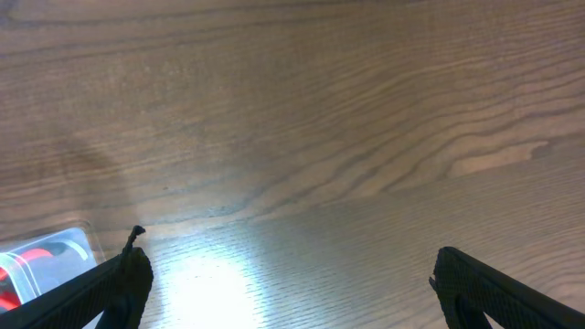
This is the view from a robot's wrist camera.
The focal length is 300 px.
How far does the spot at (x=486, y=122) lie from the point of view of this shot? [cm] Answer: 32.5 centimeters
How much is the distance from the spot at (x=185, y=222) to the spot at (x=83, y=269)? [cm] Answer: 11.4 centimeters
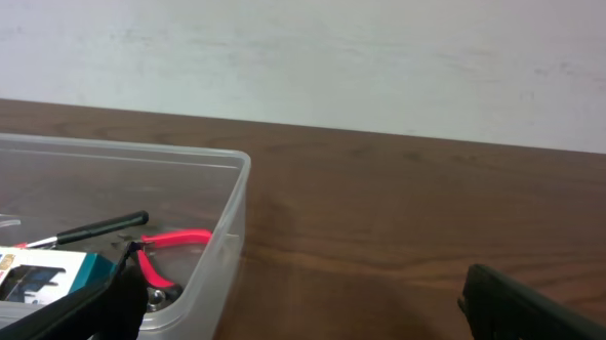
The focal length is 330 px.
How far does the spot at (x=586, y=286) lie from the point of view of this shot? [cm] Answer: 31.5 centimeters
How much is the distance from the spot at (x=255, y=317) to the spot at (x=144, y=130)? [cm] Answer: 44.0 centimeters
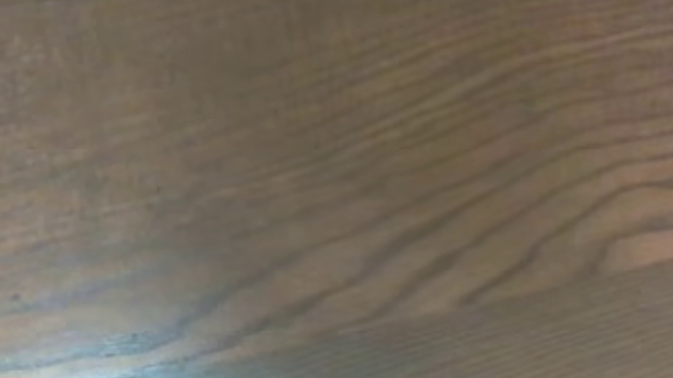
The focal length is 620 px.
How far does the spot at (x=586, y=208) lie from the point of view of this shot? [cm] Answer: 33.9 centimeters
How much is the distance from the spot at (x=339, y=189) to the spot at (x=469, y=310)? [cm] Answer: 9.5 centimeters
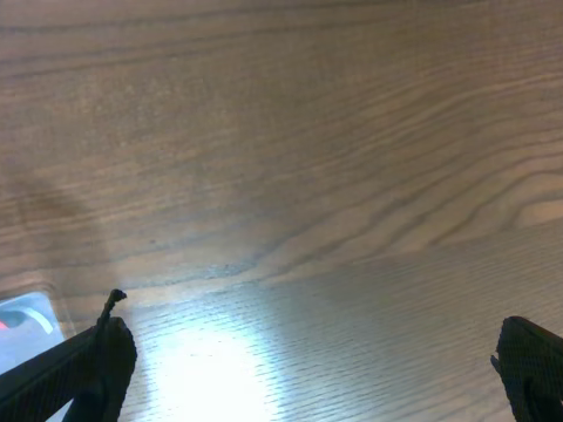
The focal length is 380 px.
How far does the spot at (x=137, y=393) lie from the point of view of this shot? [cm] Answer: 32.6 centimeters
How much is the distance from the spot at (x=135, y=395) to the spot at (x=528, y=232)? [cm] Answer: 36.2 centimeters
